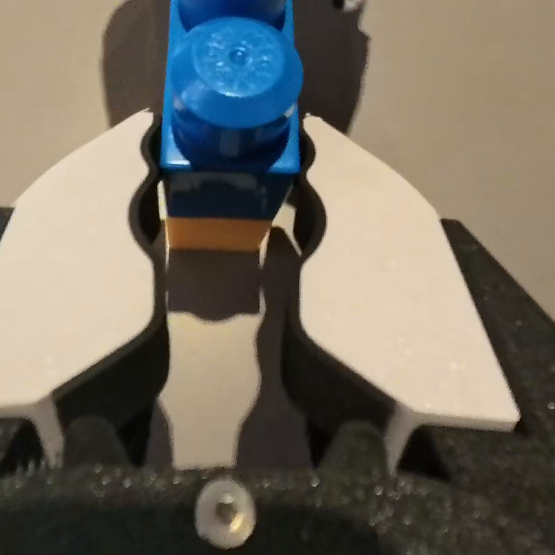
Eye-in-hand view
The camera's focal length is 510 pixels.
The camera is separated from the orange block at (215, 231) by 0.15 m.
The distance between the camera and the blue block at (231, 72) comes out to 0.09 m.
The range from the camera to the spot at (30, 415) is 0.06 m.
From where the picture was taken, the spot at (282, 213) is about 0.19 m away.
